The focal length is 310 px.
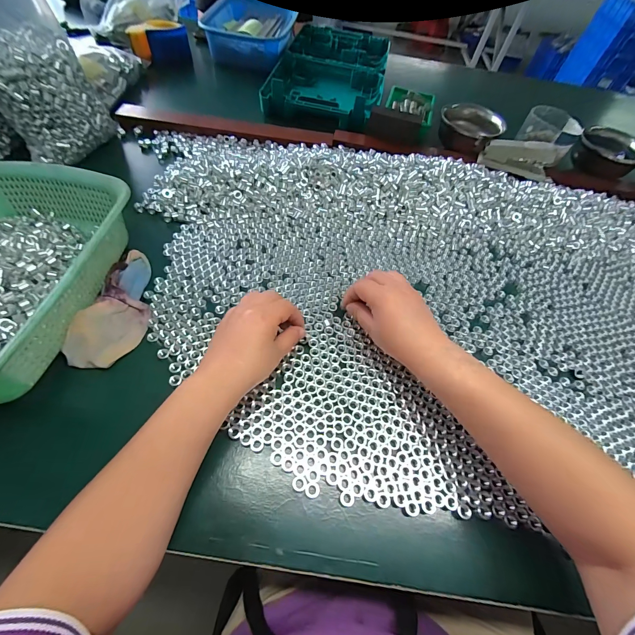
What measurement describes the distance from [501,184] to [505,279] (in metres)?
0.187

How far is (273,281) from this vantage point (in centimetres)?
41.2

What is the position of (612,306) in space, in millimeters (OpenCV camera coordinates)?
(426, -15, 445)

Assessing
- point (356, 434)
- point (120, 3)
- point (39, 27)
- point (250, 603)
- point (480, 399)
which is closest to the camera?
point (480, 399)

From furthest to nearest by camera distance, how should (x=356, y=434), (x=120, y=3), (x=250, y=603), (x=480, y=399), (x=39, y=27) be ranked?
(x=120, y=3) > (x=39, y=27) > (x=250, y=603) > (x=356, y=434) > (x=480, y=399)

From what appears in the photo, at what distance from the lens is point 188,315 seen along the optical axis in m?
0.371

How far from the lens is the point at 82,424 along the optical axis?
0.317 meters

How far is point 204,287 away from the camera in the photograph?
0.397 meters

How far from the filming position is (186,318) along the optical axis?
1.211 feet

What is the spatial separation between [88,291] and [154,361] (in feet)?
0.354

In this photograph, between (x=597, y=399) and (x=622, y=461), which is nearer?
(x=622, y=461)

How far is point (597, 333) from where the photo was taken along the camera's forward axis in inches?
16.36

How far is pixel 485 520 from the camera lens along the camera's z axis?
0.284m

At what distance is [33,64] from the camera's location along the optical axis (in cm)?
39.7

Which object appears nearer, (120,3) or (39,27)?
(39,27)

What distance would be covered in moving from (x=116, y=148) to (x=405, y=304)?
23.48 inches

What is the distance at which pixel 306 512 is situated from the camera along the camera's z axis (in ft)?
0.913

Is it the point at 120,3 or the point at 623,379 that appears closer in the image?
the point at 623,379

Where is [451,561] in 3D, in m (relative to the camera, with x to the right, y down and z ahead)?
(0.117, 0.213, 0.269)

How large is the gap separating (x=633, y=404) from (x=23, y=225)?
0.784 meters

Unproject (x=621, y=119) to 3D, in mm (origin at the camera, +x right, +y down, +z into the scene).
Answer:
(933, -607, 948)

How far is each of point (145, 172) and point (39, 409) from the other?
43.4 cm

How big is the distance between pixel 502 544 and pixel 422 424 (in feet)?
0.386
